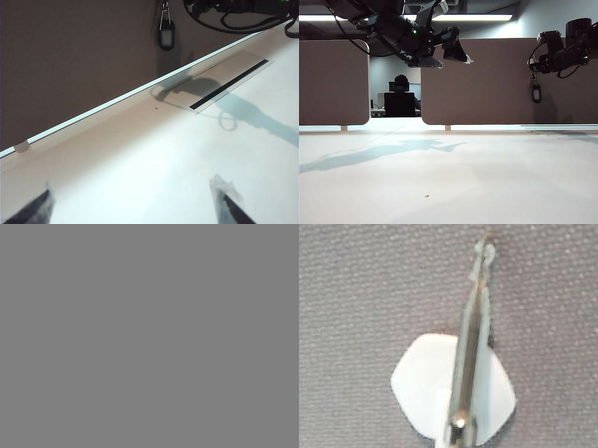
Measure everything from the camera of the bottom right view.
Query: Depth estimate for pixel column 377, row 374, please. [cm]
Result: I'd say 12.4 centimetres.
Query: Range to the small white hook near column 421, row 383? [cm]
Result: 11.8 centimetres from the camera.
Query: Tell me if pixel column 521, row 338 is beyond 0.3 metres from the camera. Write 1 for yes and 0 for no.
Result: 0
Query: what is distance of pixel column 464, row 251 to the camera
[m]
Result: Maybe 0.104 metres.
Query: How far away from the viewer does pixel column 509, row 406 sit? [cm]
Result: Pixel column 509, row 406 sits about 11.3 centimetres away.
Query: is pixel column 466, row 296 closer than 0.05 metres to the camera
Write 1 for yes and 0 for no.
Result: 0
